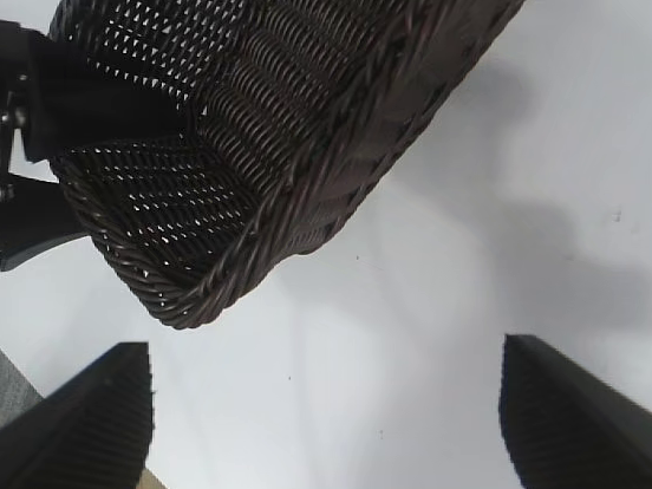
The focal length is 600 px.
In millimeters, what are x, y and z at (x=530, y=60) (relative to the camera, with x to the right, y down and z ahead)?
(95, -85, 283)

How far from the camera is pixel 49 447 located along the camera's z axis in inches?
3.23

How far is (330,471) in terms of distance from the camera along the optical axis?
0.975 feet

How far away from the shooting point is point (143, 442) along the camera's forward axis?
116mm

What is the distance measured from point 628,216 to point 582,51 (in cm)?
7.8

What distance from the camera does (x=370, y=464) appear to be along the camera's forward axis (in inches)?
11.35

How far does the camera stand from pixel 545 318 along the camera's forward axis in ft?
0.857

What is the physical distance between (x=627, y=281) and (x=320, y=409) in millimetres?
152

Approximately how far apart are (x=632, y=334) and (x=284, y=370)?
0.165m

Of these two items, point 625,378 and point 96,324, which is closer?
point 625,378

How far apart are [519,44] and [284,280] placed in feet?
0.547

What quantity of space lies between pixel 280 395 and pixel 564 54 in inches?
8.46

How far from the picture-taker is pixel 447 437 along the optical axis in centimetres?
27.0

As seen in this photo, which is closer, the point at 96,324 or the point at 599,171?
the point at 599,171

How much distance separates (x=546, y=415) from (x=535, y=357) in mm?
10

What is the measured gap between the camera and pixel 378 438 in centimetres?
28.8

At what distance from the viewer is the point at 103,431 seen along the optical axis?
3.88 inches

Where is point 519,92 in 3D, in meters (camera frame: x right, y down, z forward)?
(0.089, -0.071, 0.283)

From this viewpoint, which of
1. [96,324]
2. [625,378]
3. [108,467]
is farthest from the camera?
[96,324]

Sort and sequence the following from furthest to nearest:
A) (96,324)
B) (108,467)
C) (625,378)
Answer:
(96,324) → (625,378) → (108,467)

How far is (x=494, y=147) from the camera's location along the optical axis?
0.932 feet

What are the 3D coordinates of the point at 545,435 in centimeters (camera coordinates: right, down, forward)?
(3.6, 3.1, 10.2)
